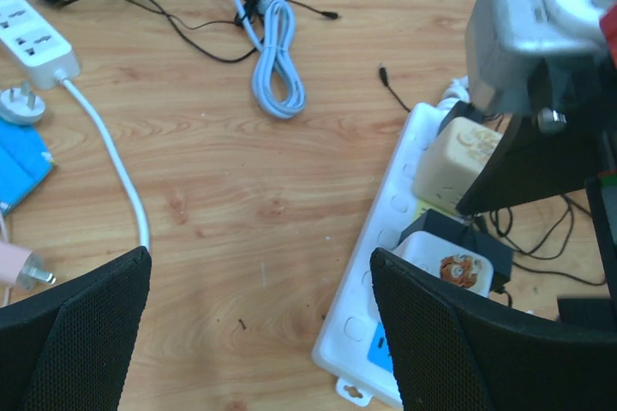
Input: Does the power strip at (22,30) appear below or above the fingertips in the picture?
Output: The power strip at (22,30) appears above the fingertips in the picture.
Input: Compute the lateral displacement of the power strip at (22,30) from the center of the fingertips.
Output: I'd say 249 mm left.
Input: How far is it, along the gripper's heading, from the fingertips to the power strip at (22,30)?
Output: 296 mm more.
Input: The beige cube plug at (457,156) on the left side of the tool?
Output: no
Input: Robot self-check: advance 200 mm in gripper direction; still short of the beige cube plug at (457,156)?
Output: no
